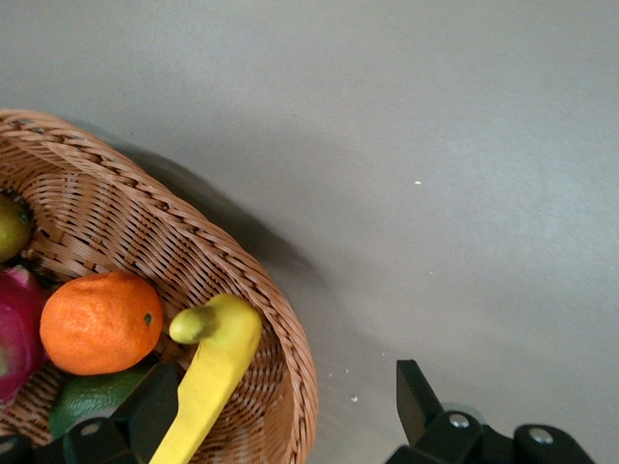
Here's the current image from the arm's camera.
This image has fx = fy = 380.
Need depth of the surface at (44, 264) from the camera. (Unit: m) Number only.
0.303
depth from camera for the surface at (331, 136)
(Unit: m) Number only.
0.267
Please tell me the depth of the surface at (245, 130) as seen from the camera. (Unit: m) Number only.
0.275
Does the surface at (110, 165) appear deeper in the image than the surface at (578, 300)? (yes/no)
no
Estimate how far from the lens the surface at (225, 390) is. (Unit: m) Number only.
0.256
